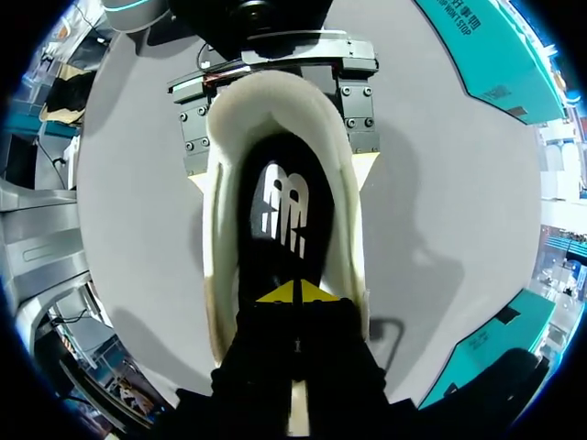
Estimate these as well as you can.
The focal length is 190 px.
Tell me which of the black insole at (285, 212) and the spot at (211, 189) sits nearer to the lens.
Answer:
The spot at (211, 189)
Do you think the spot at (165, 246) or the spot at (359, 69) is closer to the camera?
Answer:
The spot at (359, 69)
Find the depth of the spot at (165, 77).
Answer:
5.9 in
How far apart, point to point, are the spot at (378, 209) and the black insole at (285, 212)?
Answer:
3.6 in
Need depth of the spot at (171, 203) from the camera.
Answer:
6.5 in
